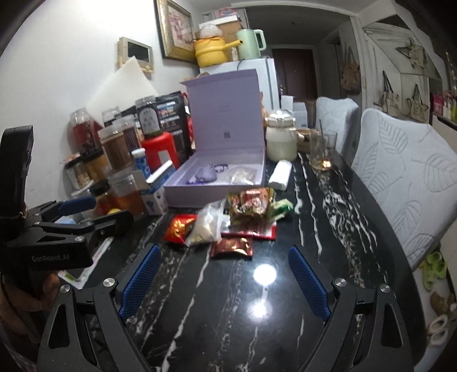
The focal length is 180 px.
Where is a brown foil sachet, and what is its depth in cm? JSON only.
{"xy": [233, 247], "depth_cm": 27.1}
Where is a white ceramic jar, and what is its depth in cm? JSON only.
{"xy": [281, 140], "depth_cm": 47.2}
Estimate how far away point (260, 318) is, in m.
0.176
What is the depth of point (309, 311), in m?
0.167
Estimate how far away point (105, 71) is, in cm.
40.0
